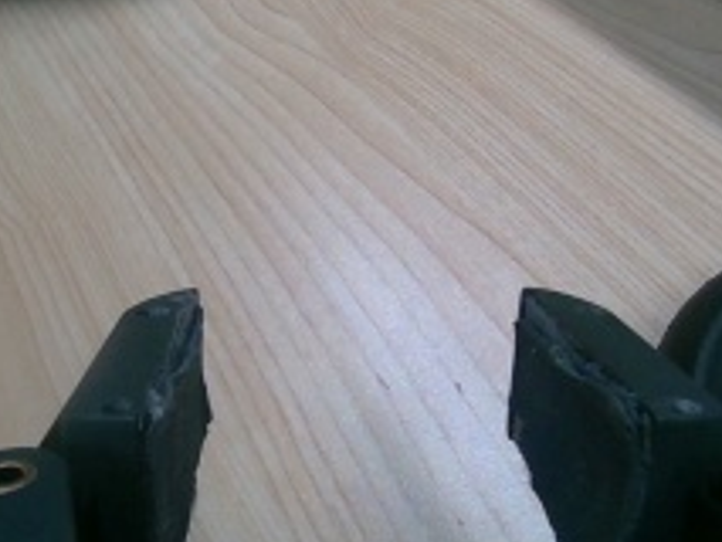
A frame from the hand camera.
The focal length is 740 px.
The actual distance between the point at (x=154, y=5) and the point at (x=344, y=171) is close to 5 inches.
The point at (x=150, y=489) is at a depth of 3 inches.
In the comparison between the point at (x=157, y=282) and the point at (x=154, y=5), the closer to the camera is the point at (x=157, y=282).
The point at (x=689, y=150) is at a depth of 8 inches.
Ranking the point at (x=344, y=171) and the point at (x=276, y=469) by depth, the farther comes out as the point at (x=344, y=171).
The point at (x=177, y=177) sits 9 inches from the camera.
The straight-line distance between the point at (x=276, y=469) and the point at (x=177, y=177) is 4 inches.
